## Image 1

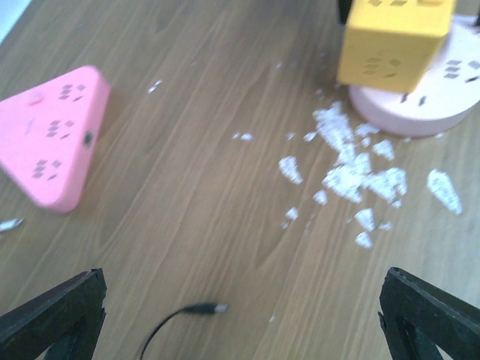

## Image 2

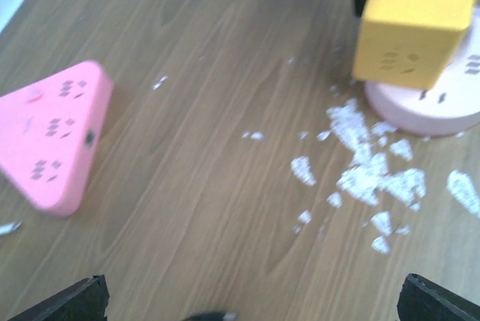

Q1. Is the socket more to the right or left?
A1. left

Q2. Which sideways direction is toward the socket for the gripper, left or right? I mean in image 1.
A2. left

